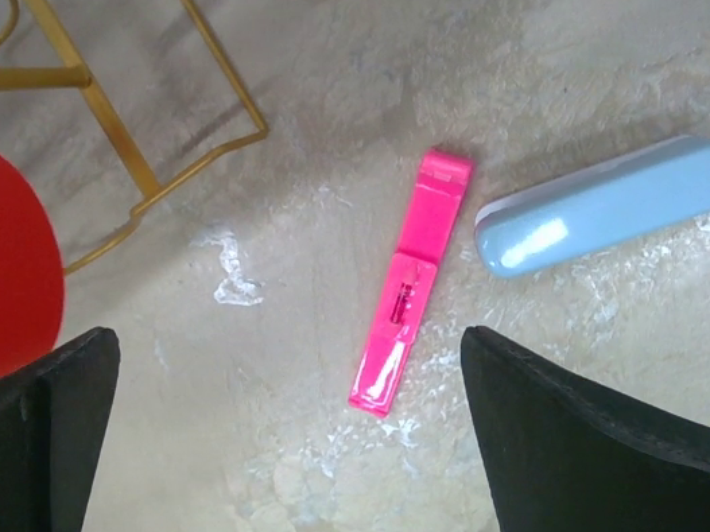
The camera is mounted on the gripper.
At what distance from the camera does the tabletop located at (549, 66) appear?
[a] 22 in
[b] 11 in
[b]
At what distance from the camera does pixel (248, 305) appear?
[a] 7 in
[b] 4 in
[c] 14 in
[c]
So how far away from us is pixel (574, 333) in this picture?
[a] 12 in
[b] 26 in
[a]
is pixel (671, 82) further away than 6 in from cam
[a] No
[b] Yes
[b]
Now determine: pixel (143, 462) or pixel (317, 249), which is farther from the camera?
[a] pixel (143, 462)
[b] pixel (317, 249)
[a]
